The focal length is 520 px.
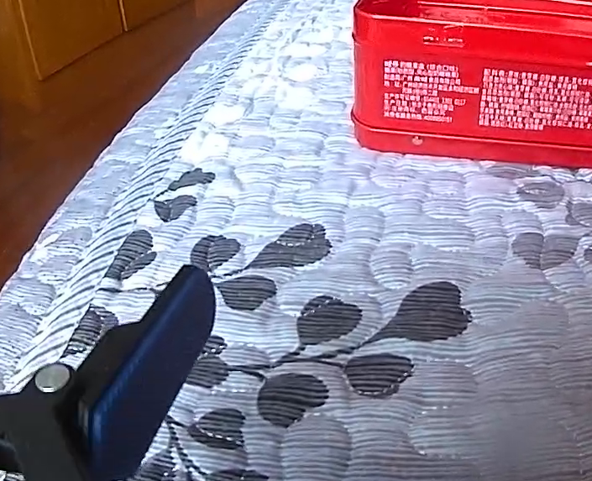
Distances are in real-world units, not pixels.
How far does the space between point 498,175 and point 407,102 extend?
0.175 feet

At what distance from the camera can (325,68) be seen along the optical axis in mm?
313

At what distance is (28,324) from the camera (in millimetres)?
182

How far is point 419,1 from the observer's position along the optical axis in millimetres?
383

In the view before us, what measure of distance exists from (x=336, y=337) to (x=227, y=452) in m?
0.053

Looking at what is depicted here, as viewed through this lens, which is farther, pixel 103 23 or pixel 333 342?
pixel 103 23

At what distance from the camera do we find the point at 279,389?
156 mm

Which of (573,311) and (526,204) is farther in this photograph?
(526,204)

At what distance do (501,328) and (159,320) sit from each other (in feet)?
0.378

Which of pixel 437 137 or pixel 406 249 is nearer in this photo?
pixel 406 249

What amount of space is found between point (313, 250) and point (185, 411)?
81 millimetres

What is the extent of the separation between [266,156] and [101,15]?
152.6 centimetres

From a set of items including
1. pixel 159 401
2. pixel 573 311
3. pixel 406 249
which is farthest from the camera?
pixel 406 249

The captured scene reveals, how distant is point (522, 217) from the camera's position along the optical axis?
0.646 ft

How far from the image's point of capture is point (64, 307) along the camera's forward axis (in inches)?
7.38

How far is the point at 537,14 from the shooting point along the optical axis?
360 millimetres

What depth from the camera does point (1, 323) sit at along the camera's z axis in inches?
7.21

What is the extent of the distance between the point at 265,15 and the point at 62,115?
1.196 meters

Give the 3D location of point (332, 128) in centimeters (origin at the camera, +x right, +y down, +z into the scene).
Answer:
(1.8, -5.7, 26.2)

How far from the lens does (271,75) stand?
12.22 inches

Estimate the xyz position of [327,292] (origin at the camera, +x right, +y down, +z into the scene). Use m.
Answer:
(0.011, 0.018, 0.184)

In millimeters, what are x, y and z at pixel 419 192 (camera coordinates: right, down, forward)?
(53, -20, 216)

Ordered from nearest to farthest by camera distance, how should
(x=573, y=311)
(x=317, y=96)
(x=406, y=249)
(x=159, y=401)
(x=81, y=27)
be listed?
(x=159, y=401)
(x=573, y=311)
(x=406, y=249)
(x=317, y=96)
(x=81, y=27)
